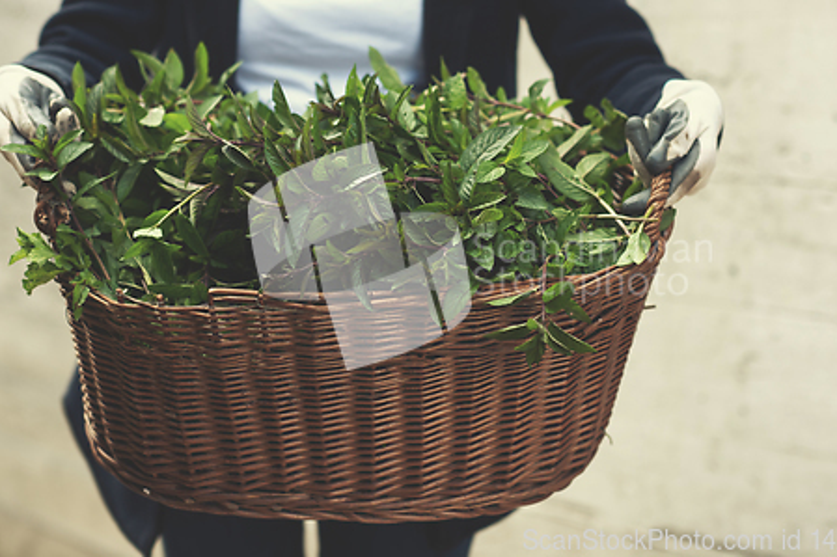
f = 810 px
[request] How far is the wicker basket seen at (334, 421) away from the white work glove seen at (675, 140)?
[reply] 33.1 cm.
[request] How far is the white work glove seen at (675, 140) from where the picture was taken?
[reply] 61.6 cm.
